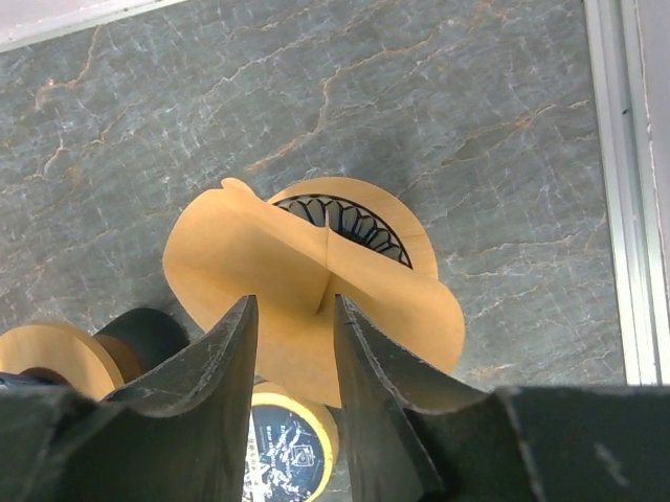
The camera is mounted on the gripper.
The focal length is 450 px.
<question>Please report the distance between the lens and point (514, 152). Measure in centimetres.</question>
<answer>about 38.0 centimetres</answer>
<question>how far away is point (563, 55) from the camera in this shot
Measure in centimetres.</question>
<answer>about 37.1 centimetres</answer>
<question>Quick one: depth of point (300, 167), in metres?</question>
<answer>about 0.405 metres</answer>
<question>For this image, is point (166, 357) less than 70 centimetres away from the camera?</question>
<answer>yes</answer>
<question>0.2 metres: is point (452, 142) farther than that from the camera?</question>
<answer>yes</answer>
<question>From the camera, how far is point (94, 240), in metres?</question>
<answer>about 0.439 metres</answer>
